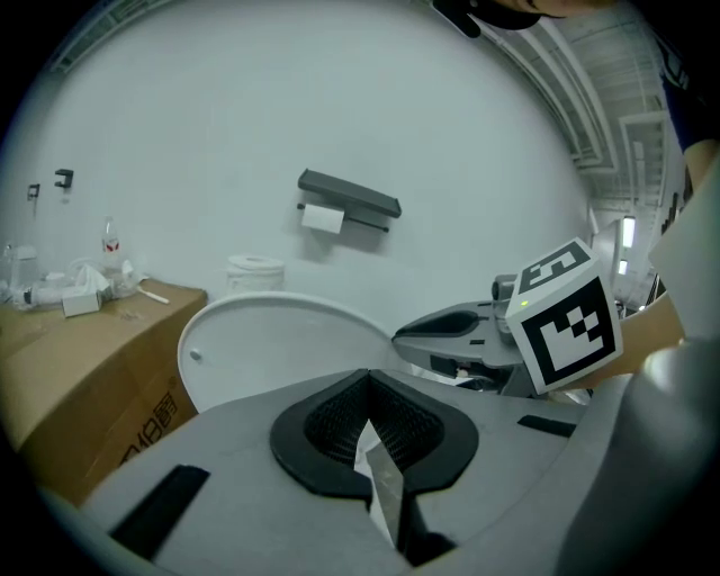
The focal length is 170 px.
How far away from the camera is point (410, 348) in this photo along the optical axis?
15.2cm

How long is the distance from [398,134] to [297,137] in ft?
1.05

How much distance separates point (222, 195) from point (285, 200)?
20.5 centimetres

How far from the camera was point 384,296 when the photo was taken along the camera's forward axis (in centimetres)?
59.1

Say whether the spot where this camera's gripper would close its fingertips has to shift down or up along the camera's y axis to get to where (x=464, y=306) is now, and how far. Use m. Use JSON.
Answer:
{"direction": "up", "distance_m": 0.031}

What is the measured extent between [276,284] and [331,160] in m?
0.41

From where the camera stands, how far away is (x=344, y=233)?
0.51m

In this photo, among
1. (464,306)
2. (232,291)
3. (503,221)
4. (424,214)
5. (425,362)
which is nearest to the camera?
(425,362)

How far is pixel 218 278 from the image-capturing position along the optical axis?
1.463 ft

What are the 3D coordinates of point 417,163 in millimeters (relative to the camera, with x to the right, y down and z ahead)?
(179, -410, 480)

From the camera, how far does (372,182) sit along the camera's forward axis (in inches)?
18.65

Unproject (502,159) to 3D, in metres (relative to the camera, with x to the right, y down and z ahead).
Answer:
(0.628, -0.580, 0.533)

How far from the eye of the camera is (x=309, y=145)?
40.6cm

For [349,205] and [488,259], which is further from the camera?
[488,259]

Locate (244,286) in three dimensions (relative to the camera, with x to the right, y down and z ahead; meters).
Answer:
(-0.191, 0.000, 0.241)

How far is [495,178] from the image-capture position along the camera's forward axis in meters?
0.55

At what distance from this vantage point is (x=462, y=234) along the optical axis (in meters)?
0.60

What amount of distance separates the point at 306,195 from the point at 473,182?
24.33 inches

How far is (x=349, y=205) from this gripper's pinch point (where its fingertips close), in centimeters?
44.7

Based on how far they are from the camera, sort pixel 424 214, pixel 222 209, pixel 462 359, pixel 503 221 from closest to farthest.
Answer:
pixel 462 359 → pixel 222 209 → pixel 424 214 → pixel 503 221

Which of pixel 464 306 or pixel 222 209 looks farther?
pixel 222 209

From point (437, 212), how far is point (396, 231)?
0.17 metres

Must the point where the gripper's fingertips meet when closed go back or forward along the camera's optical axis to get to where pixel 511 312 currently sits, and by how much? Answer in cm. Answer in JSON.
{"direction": "back", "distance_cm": 3.3}

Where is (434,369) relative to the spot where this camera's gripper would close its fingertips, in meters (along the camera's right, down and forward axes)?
(0.054, 0.020, 0.025)

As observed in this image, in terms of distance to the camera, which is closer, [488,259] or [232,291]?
[232,291]

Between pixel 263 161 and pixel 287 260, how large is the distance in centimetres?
31.2

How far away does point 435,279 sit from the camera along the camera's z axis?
0.62 meters
